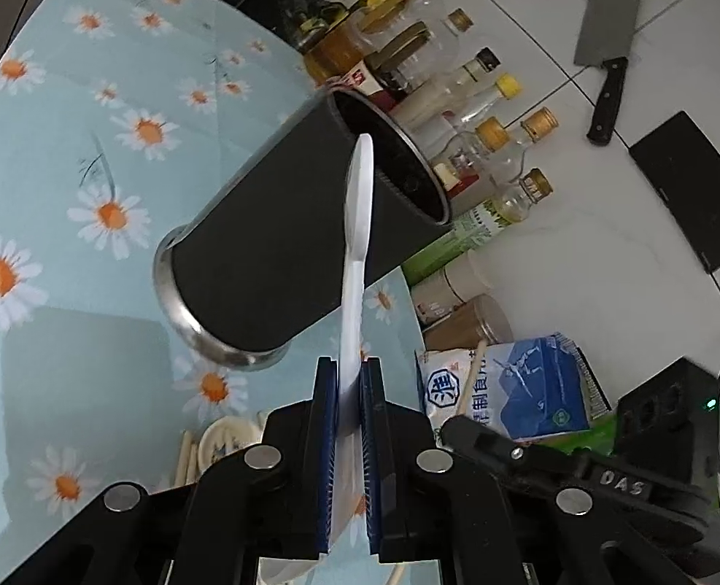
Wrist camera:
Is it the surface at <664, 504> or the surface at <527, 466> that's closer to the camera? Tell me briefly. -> That's the surface at <664, 504>.
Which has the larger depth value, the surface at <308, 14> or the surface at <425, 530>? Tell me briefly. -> The surface at <308, 14> is further away.
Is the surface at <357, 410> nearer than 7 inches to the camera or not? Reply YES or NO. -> YES.
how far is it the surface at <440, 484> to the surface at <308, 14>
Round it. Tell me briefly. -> I'd say 38 inches.
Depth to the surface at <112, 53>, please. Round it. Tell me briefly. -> Close to 13 inches.
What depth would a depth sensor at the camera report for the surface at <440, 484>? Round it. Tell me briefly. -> The camera is 3 inches from the surface at <440, 484>.
